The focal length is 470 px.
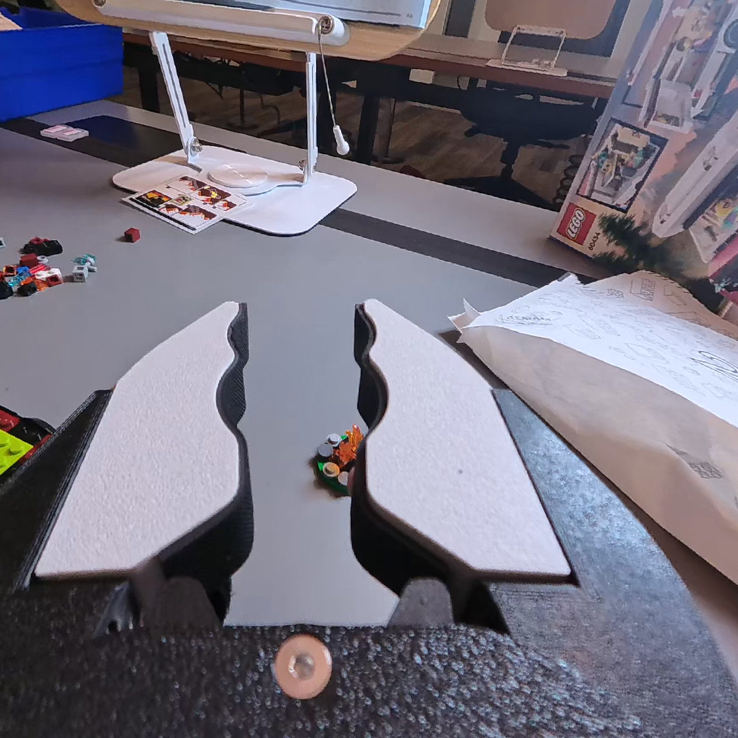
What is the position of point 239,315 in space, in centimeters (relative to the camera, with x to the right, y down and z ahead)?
(-3.4, -1.4, 11.6)

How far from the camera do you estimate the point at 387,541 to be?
0.239 feet

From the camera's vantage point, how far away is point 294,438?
241mm

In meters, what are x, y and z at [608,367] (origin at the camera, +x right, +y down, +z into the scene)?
(0.108, -0.003, 0.239)

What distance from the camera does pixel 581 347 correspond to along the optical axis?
247mm

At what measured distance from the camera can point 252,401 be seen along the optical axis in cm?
25.4

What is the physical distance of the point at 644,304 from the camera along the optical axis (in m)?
0.381

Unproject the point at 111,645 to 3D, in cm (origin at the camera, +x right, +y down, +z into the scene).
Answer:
(-2.8, 3.0, 5.0)

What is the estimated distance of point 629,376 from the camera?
0.771ft

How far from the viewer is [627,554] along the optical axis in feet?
0.236

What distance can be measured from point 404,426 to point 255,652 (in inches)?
1.79

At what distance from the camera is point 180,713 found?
46 mm

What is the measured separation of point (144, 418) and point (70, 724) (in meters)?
0.048

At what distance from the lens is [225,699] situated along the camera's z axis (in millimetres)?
48
